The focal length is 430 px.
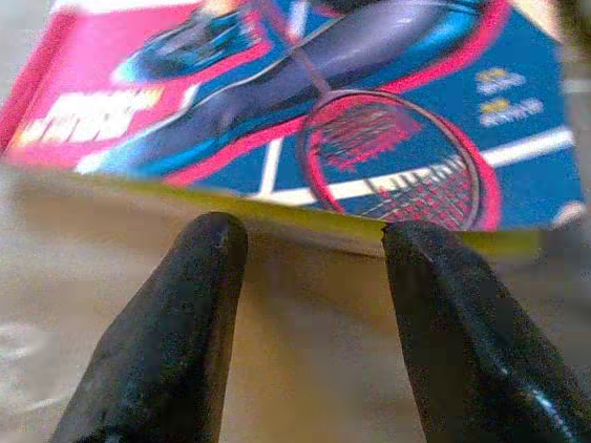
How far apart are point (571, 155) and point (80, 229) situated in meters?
0.126

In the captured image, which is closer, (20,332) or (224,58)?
(20,332)

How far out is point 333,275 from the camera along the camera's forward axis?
104mm

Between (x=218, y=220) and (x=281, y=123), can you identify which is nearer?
(x=218, y=220)

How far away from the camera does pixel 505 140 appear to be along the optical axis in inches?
4.06

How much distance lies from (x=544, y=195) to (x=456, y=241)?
0.095 ft

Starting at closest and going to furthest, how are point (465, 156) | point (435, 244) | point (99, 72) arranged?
point (435, 244) → point (465, 156) → point (99, 72)

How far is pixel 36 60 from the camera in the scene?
0.128 m

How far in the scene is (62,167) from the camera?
111mm

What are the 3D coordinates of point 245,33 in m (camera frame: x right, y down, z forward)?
(-0.015, -0.057, 0.125)

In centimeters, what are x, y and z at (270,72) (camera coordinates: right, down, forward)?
(-0.7, -4.2, 11.8)

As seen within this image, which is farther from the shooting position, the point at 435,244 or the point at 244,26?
the point at 244,26

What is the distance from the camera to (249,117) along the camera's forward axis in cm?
11.3

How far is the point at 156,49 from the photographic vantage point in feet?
0.411

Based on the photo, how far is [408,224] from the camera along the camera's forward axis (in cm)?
9.9

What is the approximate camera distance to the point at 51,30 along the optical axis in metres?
0.133

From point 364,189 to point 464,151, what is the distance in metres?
0.026

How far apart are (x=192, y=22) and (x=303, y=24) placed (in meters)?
0.035

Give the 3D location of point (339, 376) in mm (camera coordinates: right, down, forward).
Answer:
(9, 32, 88)

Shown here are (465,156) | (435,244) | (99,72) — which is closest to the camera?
(435,244)

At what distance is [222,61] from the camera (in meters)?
0.122

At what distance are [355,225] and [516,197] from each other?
3.8cm

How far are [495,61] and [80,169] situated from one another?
0.114 meters
